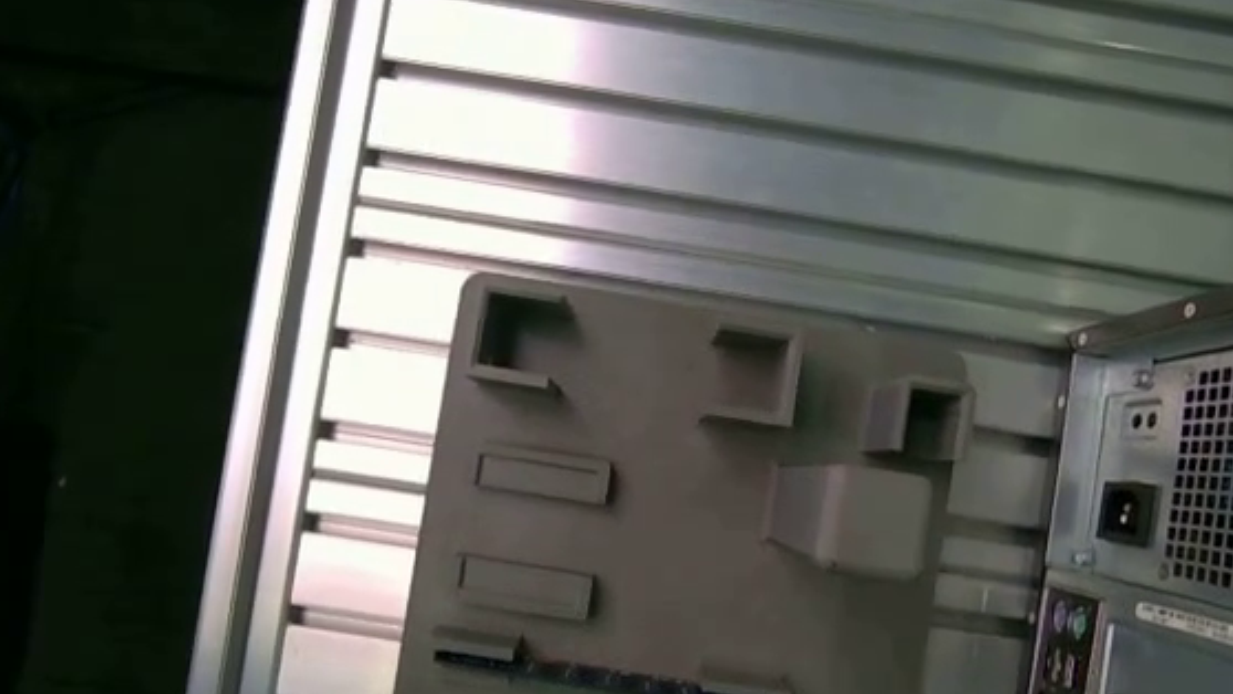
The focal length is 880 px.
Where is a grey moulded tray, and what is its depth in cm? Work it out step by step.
Pixel: (677, 535)
Edges: (427, 512), (933, 590)
Size in the image = √((933 − 427)² + (590 − 512)²) = 512 px
Physical size ≈ 21.6 cm
Depth = focal length × physical size / size in the image = 880 × 21.6 / 512 = 37.1 cm
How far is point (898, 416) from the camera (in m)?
0.33
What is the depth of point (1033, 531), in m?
0.38
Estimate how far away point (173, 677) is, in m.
1.16
